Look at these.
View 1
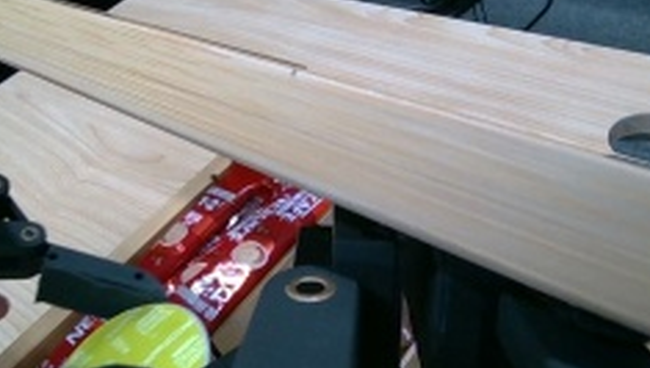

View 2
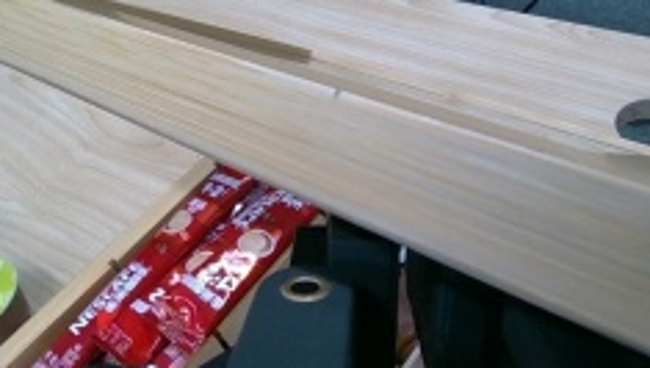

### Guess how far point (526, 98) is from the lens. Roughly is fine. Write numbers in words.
Sixteen inches.

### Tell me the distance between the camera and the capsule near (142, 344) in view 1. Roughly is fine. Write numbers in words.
Seven inches.

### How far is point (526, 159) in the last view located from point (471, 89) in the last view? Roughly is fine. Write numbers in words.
Fifteen inches.

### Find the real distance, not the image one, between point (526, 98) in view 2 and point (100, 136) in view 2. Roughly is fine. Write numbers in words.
Twelve inches.

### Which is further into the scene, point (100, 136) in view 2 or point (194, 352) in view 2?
Point (100, 136) in view 2.

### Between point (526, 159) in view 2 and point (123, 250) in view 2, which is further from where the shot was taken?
Point (123, 250) in view 2.

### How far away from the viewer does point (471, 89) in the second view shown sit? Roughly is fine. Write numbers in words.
Sixteen inches.

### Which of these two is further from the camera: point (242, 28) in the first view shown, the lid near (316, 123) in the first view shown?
Point (242, 28) in the first view shown.

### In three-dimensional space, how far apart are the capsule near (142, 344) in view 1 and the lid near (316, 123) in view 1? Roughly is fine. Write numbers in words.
Five inches.

